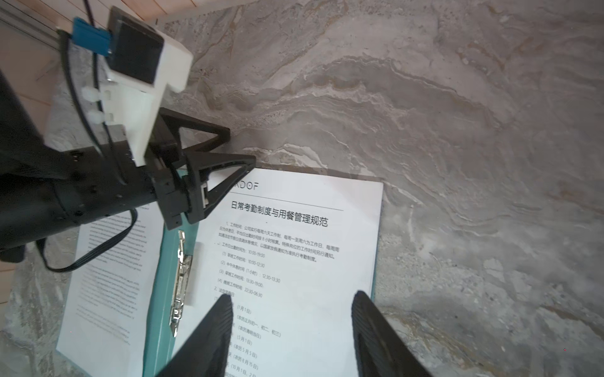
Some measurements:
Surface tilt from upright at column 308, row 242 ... 89 degrees
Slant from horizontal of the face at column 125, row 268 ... 3 degrees
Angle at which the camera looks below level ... 71 degrees
